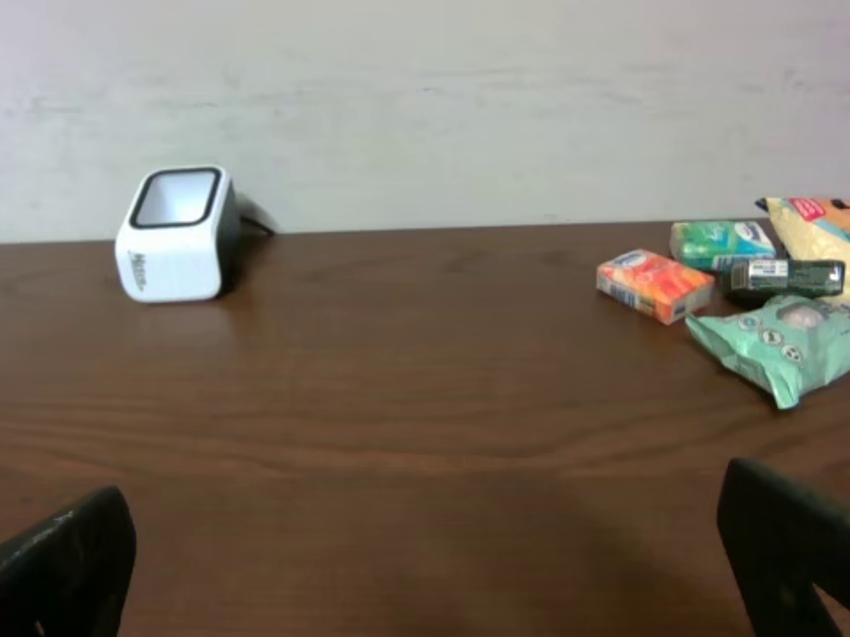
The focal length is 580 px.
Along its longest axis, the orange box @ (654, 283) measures 79 mm.
